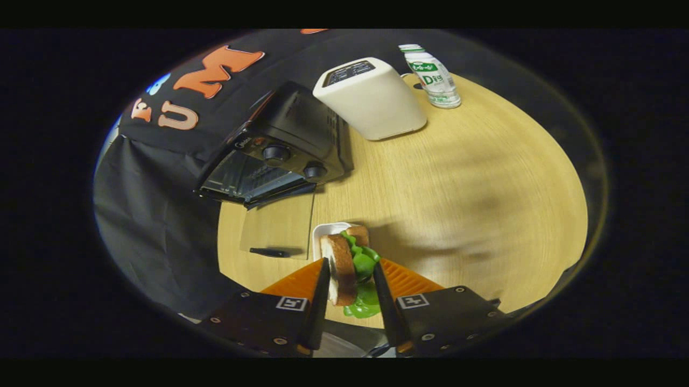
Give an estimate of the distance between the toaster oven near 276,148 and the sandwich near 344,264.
Approximately 16.7 cm
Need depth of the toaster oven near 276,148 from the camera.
Approximately 19.3 cm
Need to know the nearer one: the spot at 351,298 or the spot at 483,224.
The spot at 351,298
